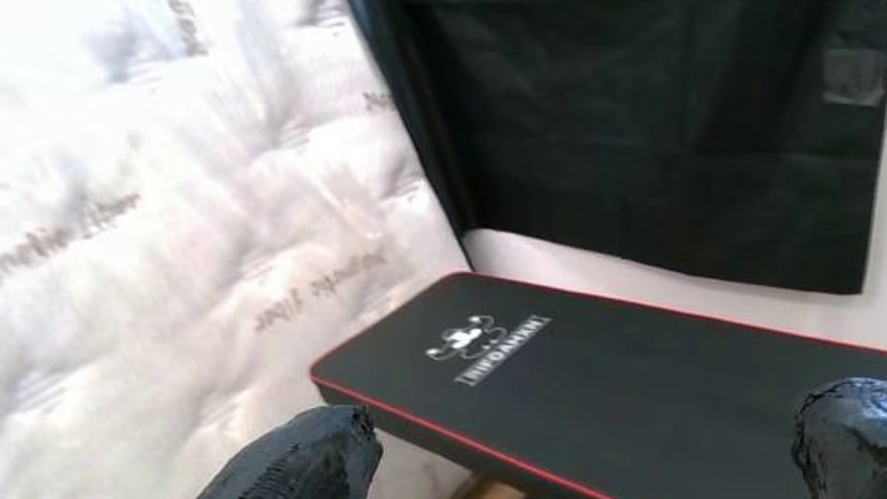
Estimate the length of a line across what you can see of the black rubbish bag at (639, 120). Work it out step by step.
Actual size ≈ 63.7 cm
Edge pixels: (407, 120), (884, 120)
Size in the image = 884 - 407 = 477 px
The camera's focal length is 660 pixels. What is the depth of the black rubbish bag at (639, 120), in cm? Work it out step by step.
Distance = focal length * actual size / size in the image = 660 * 63.7 / 477 = 88.1 cm
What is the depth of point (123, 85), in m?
0.720
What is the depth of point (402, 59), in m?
0.959
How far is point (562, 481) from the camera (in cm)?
53.0
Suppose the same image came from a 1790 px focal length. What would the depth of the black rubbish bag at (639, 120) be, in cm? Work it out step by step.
Distance = focal length * actual size / size in the image = 1790 * 63.7 / 477 = 239.0 cm
